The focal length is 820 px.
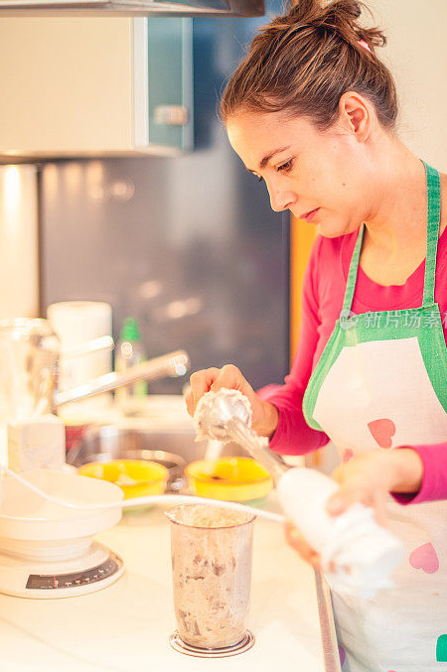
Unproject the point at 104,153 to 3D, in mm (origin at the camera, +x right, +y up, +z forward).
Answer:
(-287, 442, 1982)

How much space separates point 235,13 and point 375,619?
849 millimetres

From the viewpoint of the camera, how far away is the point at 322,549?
642mm

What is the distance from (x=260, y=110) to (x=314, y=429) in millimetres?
534

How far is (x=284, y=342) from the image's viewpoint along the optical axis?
91.3 inches

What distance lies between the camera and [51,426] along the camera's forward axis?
138 cm

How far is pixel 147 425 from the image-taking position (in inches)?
79.0

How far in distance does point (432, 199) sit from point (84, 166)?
4.62ft

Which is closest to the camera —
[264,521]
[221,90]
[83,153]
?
[264,521]

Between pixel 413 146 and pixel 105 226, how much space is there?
914mm

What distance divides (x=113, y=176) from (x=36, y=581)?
4.67 feet

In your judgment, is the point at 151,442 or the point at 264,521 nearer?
the point at 264,521

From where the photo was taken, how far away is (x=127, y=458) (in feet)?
6.09

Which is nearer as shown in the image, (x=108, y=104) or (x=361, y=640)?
(x=361, y=640)

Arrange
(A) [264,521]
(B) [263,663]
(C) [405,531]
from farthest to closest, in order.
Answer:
(A) [264,521] → (C) [405,531] → (B) [263,663]

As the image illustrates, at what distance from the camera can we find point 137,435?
6.53ft

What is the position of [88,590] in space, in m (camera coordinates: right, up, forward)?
(-0.18, -0.35, 1.13)

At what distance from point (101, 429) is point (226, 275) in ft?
2.02

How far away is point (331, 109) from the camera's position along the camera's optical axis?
105cm

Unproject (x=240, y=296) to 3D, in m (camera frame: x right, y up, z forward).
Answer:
(0.05, 0.11, 2.32)

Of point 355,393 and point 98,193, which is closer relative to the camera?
point 355,393

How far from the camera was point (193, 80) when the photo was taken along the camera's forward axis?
7.34 feet

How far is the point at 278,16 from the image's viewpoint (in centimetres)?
117
